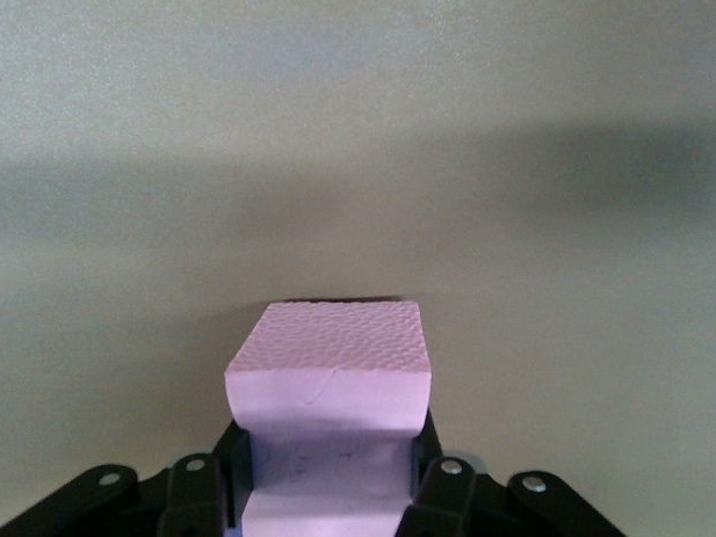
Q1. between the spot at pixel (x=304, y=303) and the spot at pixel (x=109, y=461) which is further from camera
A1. Looking at the spot at pixel (x=304, y=303) and the spot at pixel (x=109, y=461), the one further back is the spot at pixel (x=109, y=461).

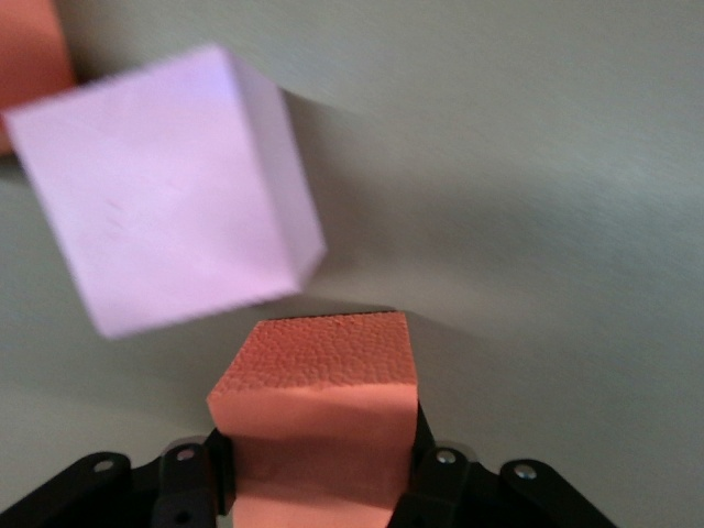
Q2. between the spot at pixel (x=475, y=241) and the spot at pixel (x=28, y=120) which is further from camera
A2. Looking at the spot at pixel (x=475, y=241) and the spot at pixel (x=28, y=120), the one further back is the spot at pixel (x=475, y=241).

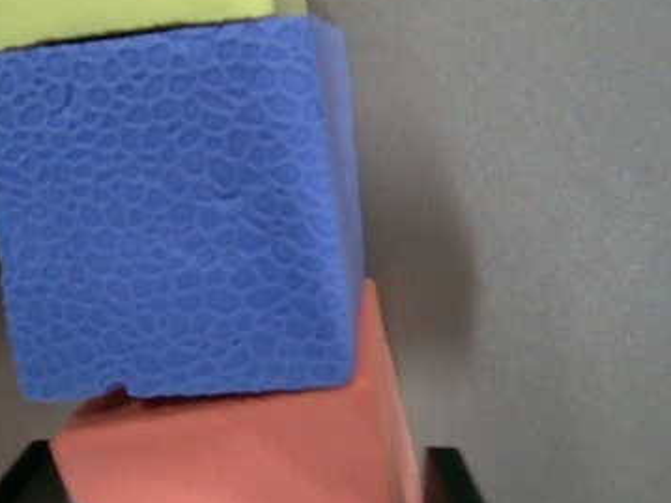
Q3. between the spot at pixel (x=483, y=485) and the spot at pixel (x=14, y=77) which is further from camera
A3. Looking at the spot at pixel (x=483, y=485) and the spot at pixel (x=14, y=77), the one further back is the spot at pixel (x=483, y=485).

